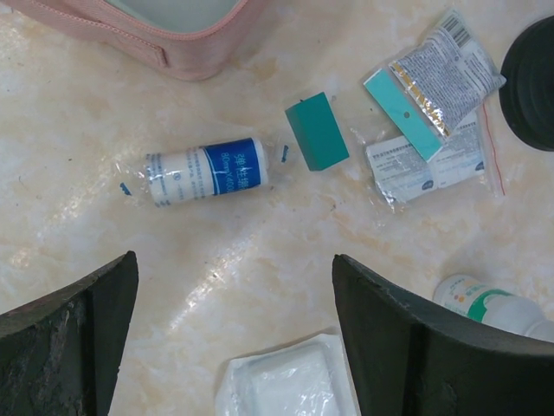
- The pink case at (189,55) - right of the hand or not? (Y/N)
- N
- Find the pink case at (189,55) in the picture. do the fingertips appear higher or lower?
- Lower.
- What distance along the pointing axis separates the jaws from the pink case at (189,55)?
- Approx. 4.9 inches.
